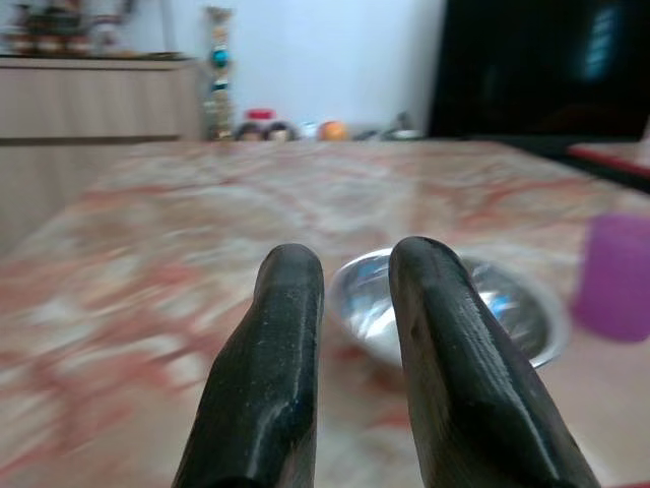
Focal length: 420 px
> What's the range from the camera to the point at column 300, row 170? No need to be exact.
~30 inches
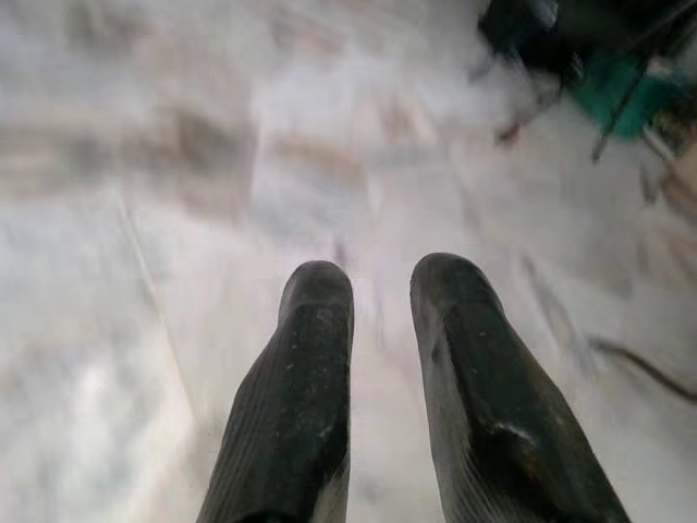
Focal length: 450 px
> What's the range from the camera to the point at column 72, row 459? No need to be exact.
~28 inches
